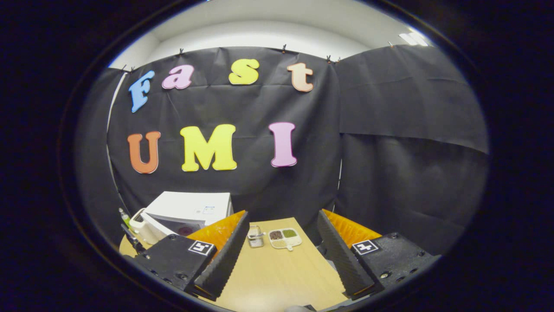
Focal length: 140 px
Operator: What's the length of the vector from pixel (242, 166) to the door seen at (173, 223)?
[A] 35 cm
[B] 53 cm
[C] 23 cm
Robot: B
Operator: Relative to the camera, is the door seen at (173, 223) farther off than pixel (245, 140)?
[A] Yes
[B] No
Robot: B
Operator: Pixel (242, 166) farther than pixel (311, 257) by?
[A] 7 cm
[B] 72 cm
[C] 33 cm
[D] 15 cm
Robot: C
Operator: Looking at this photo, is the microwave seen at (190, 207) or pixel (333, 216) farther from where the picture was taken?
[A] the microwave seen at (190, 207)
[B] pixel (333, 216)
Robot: A
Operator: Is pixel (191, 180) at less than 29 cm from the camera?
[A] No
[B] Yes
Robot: A
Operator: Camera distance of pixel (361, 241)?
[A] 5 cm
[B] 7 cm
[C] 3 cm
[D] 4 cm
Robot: B
